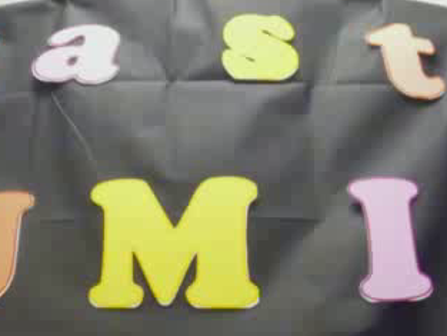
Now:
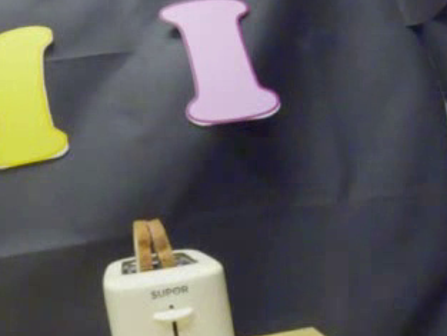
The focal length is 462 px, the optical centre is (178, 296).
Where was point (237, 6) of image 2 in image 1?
[410, 188]
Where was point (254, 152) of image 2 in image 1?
[402, 322]
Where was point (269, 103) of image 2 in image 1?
[424, 287]
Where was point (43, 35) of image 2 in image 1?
[249, 189]
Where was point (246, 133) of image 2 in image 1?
[400, 307]
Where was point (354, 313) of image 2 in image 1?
out of view
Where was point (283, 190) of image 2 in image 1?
out of view
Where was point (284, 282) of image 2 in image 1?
out of view
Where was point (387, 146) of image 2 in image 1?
out of view
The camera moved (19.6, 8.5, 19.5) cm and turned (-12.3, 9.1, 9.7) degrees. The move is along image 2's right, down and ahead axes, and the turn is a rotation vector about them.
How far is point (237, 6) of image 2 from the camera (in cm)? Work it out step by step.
Same point in image 1: (410, 188)
Lens distortion: too large to triangulate
Depth by eye ≈ 71.8 cm
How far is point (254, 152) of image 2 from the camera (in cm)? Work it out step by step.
Same point in image 1: (402, 322)
Lens distortion: too large to triangulate
Depth by eye ≈ 76.9 cm
